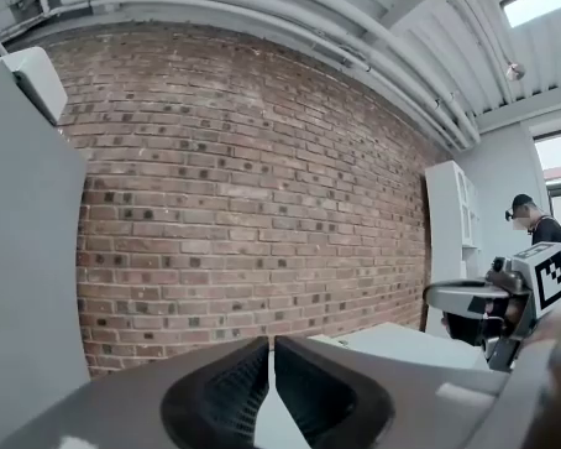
i need the depth for the surface at (122, 197)
Measure in centimeters. Use a full sentence.
Answer:
Measured from the camera, the surface at (122, 197) is 57.2 cm away.
i need the depth for the surface at (439, 264)
Measure in centimeters. Use a full sentence.
Answer:
Measured from the camera, the surface at (439, 264) is 121.6 cm away.
i need the depth for the surface at (309, 136)
Measure in centimeters. Use a full sentence.
Answer:
Measured from the camera, the surface at (309, 136) is 96.9 cm away.
i need the depth for the surface at (405, 145)
Measure in centimeters. Use a full sentence.
Answer:
Measured from the camera, the surface at (405, 145) is 144.8 cm away.
i need the depth for the surface at (134, 327)
Measure in centimeters. Use a full sentence.
Answer:
Measured from the camera, the surface at (134, 327) is 51.7 cm away.
i need the depth for the surface at (241, 301)
Measure in centimeters. Use a full sentence.
Answer:
Measured from the camera, the surface at (241, 301) is 70.6 cm away.
